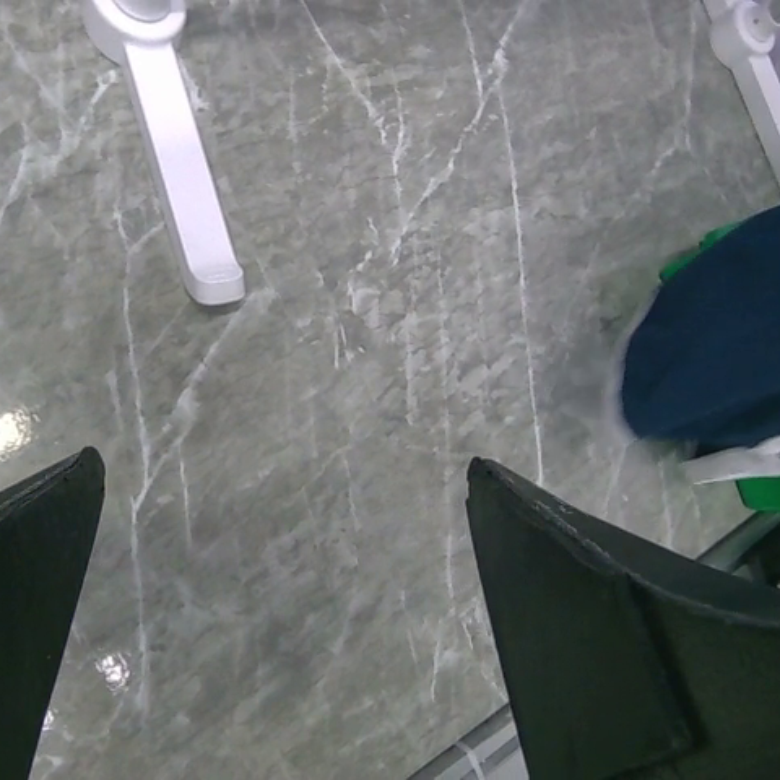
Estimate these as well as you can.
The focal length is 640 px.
Can you tell me the distance from the gripper's fingers to the underwear at pixel [749, 343]? (in centimetres) Roughly is fine. Reply in plain English.
Around 27 cm to the underwear at pixel [749, 343].
